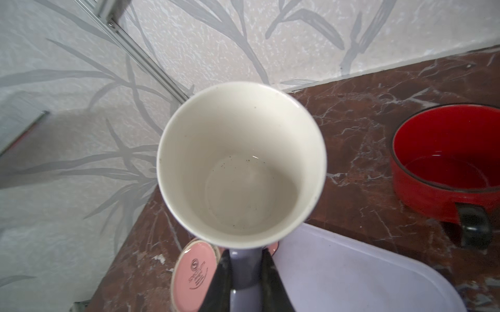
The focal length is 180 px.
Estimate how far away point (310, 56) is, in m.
0.409
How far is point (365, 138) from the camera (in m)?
0.290
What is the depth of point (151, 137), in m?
0.680
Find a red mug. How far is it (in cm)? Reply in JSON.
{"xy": [445, 146], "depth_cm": 20.0}
